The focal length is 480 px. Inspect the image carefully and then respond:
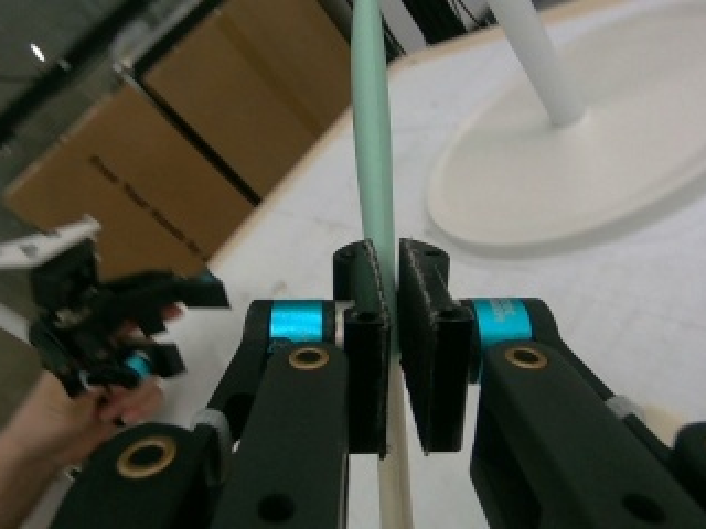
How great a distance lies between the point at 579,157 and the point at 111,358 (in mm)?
306

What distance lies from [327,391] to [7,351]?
118.42 inches

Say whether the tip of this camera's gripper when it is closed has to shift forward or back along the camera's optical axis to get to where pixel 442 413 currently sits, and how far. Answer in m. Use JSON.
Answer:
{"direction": "back", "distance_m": 0.034}

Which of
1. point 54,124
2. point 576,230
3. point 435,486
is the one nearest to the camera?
point 435,486

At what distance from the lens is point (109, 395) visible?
0.365 metres

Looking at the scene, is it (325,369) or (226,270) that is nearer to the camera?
(325,369)

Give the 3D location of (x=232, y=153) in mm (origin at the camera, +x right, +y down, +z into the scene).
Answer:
(-500, -463, 1973)

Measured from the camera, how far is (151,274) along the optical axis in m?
0.373

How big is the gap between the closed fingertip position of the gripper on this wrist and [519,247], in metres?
0.167

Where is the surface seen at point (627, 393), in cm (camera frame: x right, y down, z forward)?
(10.2, 4.8, 18.0)

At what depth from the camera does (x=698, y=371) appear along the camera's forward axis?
0.556 feet

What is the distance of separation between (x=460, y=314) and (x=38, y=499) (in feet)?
1.484

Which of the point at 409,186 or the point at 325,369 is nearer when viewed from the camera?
the point at 325,369

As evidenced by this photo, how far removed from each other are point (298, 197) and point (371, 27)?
0.438m

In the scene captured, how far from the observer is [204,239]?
199.9cm

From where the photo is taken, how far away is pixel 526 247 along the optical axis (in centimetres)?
25.4

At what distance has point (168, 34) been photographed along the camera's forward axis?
189.5 centimetres

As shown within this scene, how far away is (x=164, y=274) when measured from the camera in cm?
37.4

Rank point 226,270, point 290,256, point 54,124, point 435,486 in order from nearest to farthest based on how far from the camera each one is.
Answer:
1. point 435,486
2. point 290,256
3. point 226,270
4. point 54,124

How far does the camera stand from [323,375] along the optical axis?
0.063m

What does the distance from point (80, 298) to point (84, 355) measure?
0.064m

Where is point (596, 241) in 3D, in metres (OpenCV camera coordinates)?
(0.118, -0.011, 0.234)

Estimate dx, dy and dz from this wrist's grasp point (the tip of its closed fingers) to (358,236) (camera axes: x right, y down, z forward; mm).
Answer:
(-1, -29, 288)

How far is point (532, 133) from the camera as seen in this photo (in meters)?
0.314

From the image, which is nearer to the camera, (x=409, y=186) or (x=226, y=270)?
(x=409, y=186)

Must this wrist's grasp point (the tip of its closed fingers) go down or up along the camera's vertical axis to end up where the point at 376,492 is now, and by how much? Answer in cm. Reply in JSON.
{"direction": "down", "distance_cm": 9.9}

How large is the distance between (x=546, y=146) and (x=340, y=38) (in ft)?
6.640
